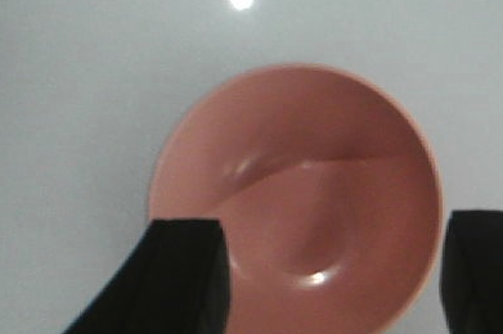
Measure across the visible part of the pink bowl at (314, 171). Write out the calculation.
Actual size ≈ 13.6 cm
Opposite edges: (229, 82), (379, 333)
Size in the image = √((379 − 229)² + (333 − 82)²) = 292 px
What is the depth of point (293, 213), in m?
0.331
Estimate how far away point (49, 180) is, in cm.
35.7
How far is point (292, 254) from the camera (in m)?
0.323
